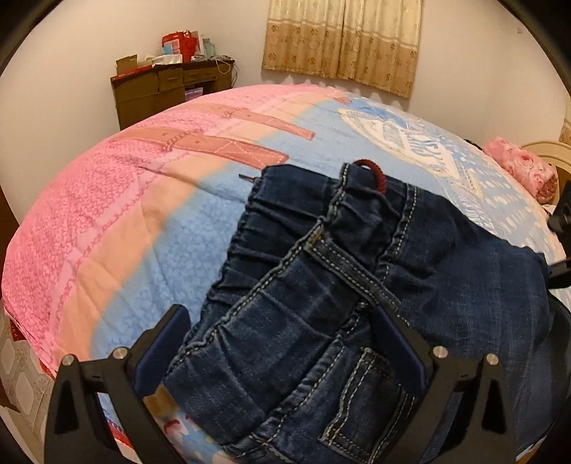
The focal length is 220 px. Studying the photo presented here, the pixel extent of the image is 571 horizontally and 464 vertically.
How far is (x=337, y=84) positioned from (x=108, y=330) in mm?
2377

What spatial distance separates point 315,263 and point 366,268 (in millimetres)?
31

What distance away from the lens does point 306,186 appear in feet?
0.436

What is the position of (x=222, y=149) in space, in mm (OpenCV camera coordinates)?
(-61, -101, 211)

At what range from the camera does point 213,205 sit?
0.159 meters

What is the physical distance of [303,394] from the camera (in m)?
0.084

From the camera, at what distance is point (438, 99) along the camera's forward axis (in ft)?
4.441

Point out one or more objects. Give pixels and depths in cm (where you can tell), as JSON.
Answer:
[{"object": "bed", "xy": [107, 228], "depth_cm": 13.4}, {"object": "dark wooden cabinet", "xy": [157, 93], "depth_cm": 110.6}, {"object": "beige patterned curtain", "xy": [343, 39]}]

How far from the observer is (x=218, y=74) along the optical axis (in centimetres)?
160.8

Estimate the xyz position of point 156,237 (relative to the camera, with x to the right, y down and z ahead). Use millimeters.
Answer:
(-87, -5, 137)

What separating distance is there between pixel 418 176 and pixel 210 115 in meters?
0.318

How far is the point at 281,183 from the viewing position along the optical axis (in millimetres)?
135

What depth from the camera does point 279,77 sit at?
178.9 centimetres

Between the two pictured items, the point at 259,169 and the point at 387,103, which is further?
the point at 387,103

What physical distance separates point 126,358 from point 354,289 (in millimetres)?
106

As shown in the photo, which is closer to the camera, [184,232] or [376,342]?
[376,342]

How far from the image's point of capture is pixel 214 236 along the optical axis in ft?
0.469

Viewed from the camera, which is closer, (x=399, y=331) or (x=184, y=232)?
(x=399, y=331)
